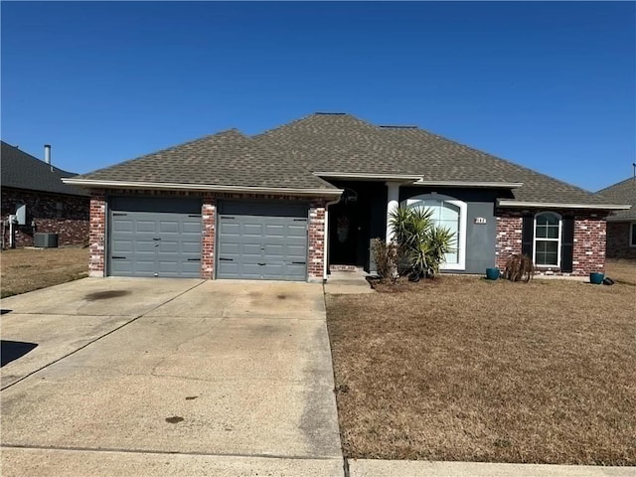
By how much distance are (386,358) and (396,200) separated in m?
8.73

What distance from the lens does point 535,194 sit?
1528 cm

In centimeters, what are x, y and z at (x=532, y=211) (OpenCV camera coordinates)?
(721, -92, 1489)

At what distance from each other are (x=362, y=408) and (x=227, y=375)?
1.65 meters

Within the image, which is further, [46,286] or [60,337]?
[46,286]

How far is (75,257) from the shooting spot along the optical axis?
1891cm

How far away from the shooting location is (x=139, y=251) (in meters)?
12.3

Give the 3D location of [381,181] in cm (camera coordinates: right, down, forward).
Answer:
(195, -177, 1368)

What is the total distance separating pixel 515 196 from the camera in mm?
14961

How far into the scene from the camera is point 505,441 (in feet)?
11.7

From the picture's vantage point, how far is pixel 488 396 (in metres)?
4.46

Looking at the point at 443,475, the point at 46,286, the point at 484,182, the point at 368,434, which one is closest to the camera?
the point at 443,475

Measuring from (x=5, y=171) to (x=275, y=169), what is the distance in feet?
62.9

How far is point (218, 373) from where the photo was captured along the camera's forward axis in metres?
5.01

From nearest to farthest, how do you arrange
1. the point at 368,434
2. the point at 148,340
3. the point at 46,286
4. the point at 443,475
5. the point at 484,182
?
the point at 443,475 → the point at 368,434 → the point at 148,340 → the point at 46,286 → the point at 484,182

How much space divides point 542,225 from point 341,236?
22.7 ft

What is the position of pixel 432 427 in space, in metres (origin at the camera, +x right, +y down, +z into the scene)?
(0.98, 1.61, 3.76)

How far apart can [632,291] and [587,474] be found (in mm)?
11738

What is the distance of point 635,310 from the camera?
941 cm

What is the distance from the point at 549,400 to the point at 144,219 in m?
10.8

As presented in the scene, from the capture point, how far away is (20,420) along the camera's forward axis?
374 cm

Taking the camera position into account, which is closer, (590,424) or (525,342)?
(590,424)

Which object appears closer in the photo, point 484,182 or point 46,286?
point 46,286
